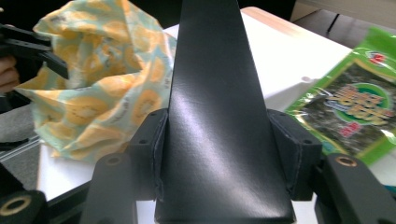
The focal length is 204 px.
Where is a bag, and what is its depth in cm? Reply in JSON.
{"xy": [102, 84], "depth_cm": 23.1}
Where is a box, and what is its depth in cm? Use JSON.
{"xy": [210, 93], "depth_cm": 11.1}
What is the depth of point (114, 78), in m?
0.242
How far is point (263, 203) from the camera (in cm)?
7.2
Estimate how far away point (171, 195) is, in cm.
7.4
